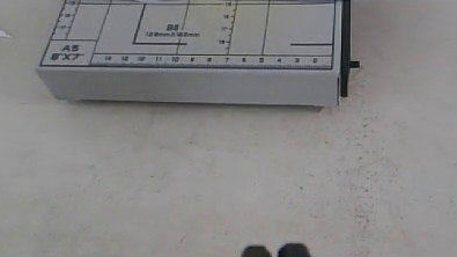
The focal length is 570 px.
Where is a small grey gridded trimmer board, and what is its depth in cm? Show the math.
Location: (259, 52)
Edges: (192, 102), (195, 0)
Span in pixels = √((195 - 192)² + (102 - 0)²) = 102 px
Physical span ≈ 6.3 cm
Depth = focal length · physical span / span in pixels = 570 · 6.3 / 102 = 35.2 cm
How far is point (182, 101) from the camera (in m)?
0.348
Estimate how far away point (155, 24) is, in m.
0.344
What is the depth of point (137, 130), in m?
0.351
